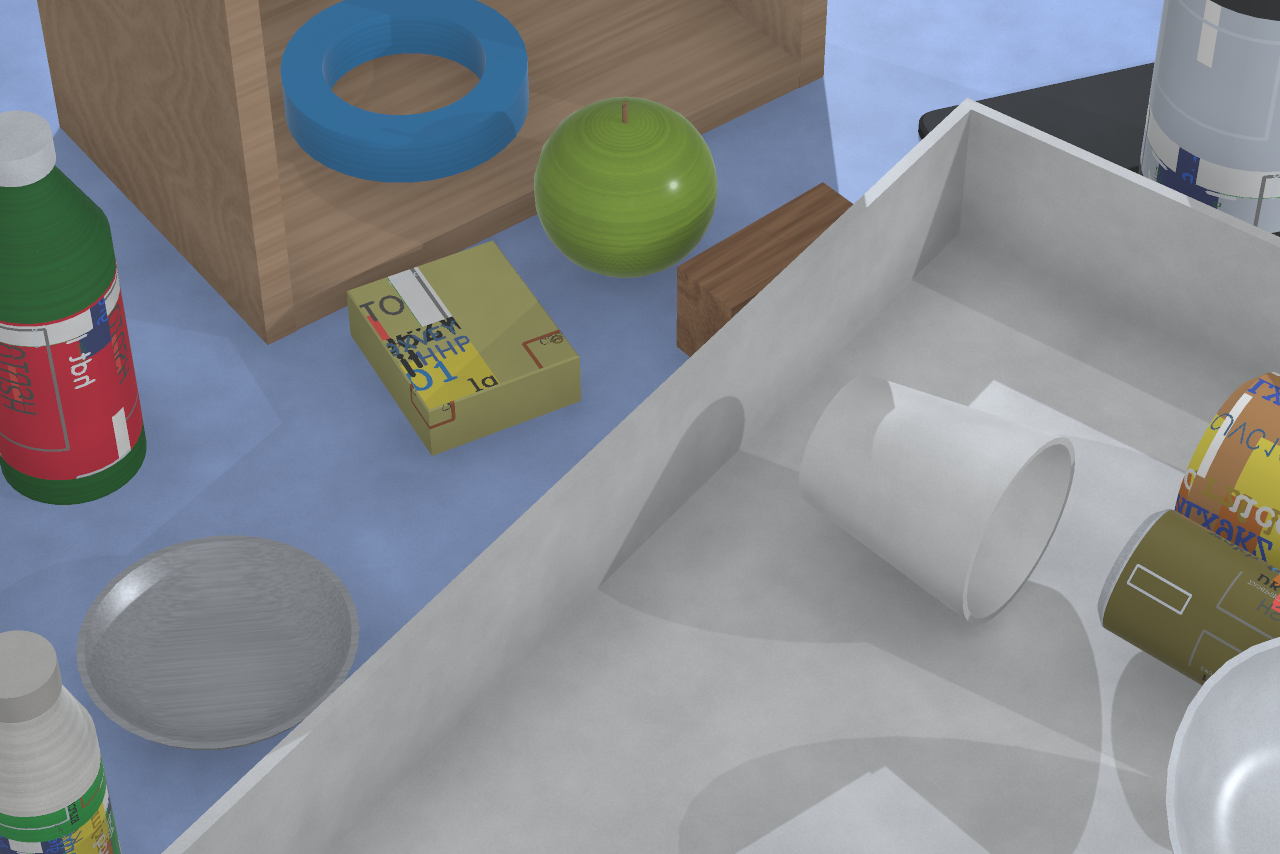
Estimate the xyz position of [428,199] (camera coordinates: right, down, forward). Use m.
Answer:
(-0.096, -0.103, 1.363)

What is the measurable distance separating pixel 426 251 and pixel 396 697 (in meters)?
0.296

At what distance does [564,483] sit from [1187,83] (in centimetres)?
33.0

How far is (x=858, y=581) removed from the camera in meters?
1.214

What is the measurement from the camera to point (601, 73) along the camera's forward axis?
1.427 meters

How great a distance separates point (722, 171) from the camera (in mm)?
1399

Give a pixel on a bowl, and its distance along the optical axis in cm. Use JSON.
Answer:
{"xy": [217, 642], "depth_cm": 119.1}

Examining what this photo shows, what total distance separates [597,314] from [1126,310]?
23.3 centimetres

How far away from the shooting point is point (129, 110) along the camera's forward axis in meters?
1.333

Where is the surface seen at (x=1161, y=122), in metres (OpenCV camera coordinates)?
(0.225, -0.131, 1.300)

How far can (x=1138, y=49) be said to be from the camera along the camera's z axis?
1.463m

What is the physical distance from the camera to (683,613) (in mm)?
1203

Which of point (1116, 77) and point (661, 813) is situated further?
point (1116, 77)

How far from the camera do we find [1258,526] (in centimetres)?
115.9

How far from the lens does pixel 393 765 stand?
1.132 m

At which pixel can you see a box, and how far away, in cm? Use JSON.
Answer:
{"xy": [464, 347], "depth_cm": 127.6}

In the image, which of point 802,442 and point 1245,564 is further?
point 802,442

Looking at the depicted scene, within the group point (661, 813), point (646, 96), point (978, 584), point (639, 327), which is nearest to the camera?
point (661, 813)

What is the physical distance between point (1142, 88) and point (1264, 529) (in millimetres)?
337
